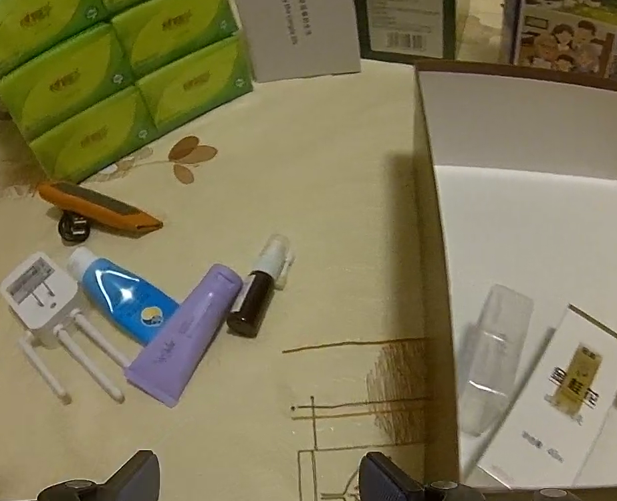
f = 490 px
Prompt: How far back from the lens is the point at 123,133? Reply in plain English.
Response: The point at 123,133 sits 52.8 centimetres from the camera.

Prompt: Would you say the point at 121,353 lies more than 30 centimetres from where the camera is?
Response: Yes.

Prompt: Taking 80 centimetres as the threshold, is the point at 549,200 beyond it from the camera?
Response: No.

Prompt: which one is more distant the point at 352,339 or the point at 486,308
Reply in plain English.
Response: Comparing the point at 352,339 with the point at 486,308, the object at greater depth is the point at 352,339.

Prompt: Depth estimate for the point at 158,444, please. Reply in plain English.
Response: From the lens, the point at 158,444 is about 31.9 centimetres away.

